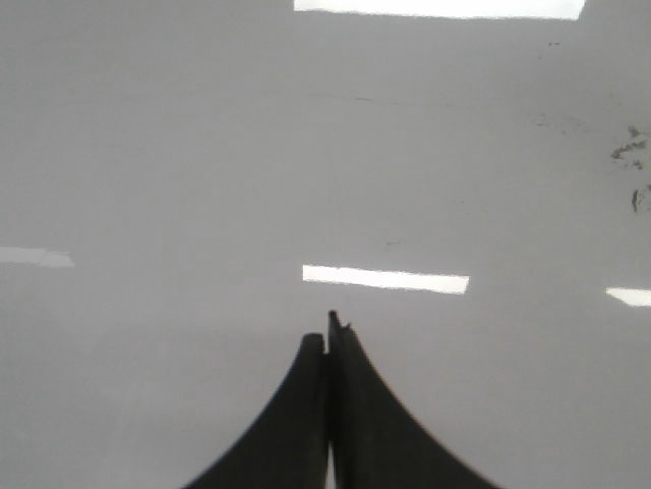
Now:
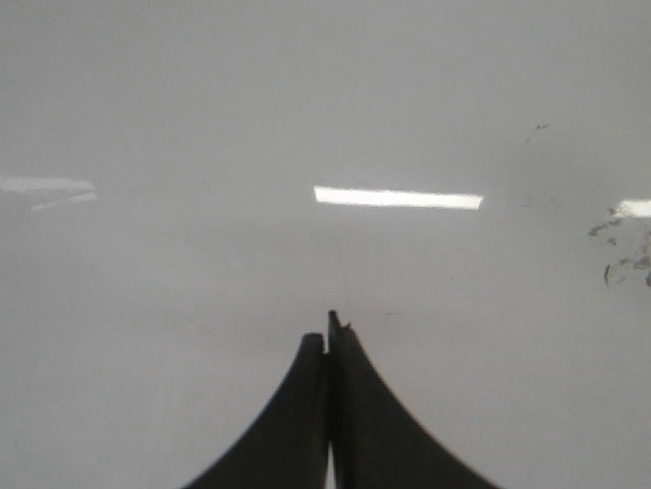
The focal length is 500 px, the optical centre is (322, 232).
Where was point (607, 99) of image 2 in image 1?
[619, 20]
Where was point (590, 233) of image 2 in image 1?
[613, 156]
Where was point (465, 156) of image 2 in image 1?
[473, 73]
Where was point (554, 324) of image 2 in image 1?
[582, 256]
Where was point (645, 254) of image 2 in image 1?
out of view
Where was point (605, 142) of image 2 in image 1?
[621, 62]
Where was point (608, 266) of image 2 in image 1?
[636, 191]
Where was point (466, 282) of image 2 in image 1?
[479, 208]
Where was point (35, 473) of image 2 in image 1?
out of view
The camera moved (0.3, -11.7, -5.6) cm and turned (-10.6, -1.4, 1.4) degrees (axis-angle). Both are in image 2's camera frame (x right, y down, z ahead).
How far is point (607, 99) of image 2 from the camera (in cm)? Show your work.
Match in image 1: (619, 20)
Lens distortion: small
Corrected for the turn = (619, 20) rotated by (10.6, 1.4, -1.4) degrees = (662, -113)
Disparity in y = -113 - 99 = -212 px
Pixels from centre = -113 - 232 = -345 px
Depth = (focal length · move down - pixels from centre · move ahead) / disparity = (500 · (-11.7) - (-345) · (-5.6)) / (-212) = (-5850 - 1932) / (-212) = -7782 / (-212) = 36.7 cm
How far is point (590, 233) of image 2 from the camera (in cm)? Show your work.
Match in image 1: (613, 156)
Lens distortion: small
Corrected for the turn = (613, 156) rotated by (10.6, 1.4, -1.4) degrees = (641, 48)
Disparity in y = 48 - 233 = -185 px
Pixels from centre = 48 - 232 = -184 px
Depth = (focal length · move down - pixels from centre · move ahead) / disparity = (500 · (-11.7) - (-184) · (-5.6)) / (-185) = (-5850 - 1030.4) / (-185) = -6880.4 / (-185) = 37.2 cm
